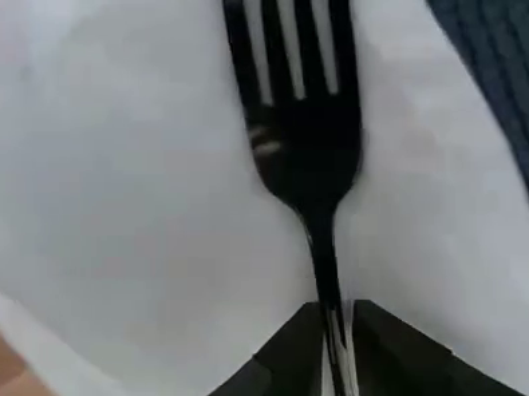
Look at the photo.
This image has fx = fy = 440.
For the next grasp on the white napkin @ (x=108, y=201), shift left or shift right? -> Left.
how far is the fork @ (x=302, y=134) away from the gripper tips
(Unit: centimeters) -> Around 5 cm.
